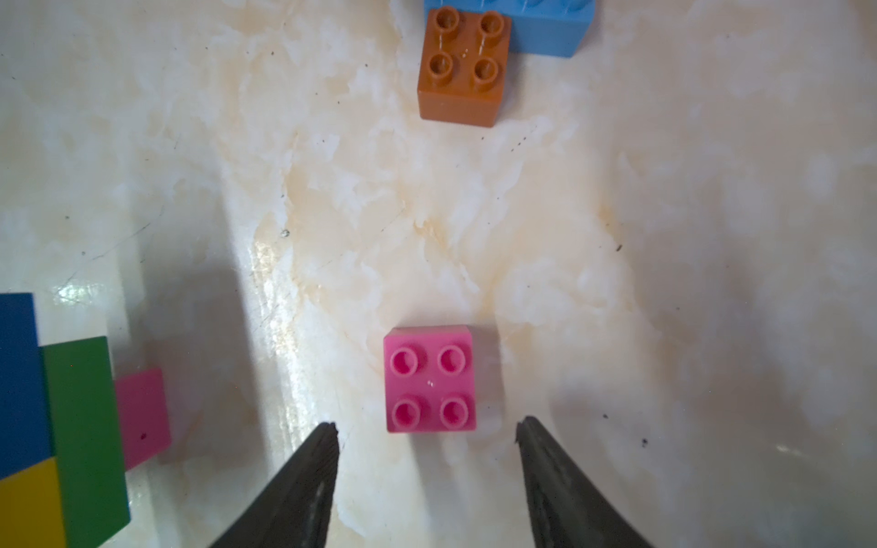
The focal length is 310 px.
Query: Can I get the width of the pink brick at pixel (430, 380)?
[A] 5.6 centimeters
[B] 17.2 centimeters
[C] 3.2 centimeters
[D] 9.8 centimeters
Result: C
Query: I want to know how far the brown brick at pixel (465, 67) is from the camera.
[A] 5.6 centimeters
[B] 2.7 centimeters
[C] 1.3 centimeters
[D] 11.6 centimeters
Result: D
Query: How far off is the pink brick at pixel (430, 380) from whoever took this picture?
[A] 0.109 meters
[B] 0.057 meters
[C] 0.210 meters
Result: A
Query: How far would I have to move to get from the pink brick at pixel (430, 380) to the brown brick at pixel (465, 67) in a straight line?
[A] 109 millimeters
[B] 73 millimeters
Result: A
